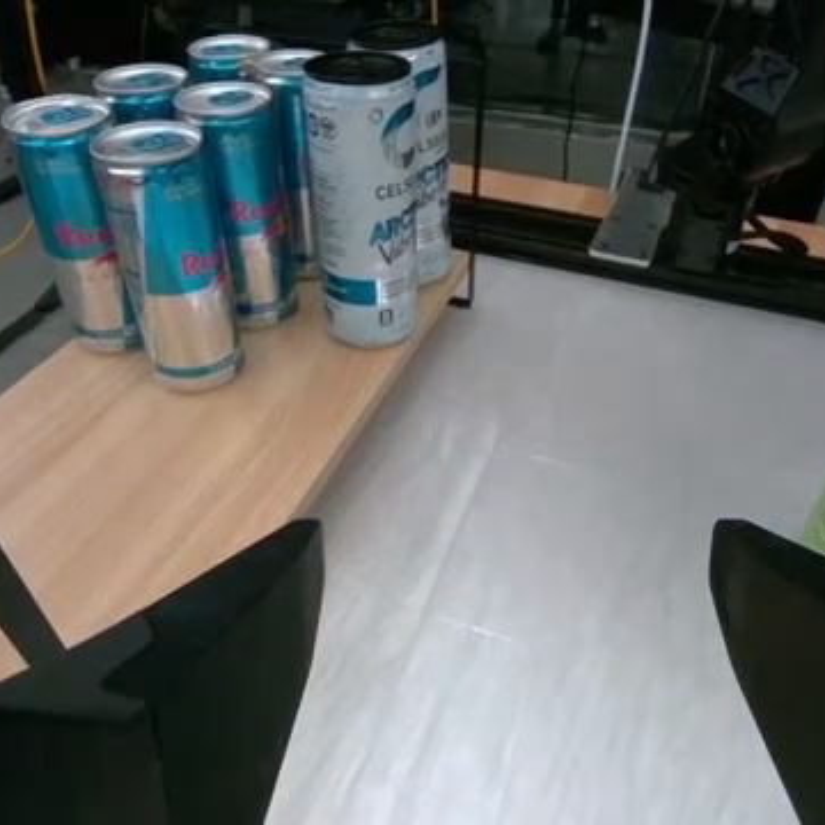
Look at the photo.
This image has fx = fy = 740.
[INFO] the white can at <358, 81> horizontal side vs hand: left
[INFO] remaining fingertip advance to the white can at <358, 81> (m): 0.29
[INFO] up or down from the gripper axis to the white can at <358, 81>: up
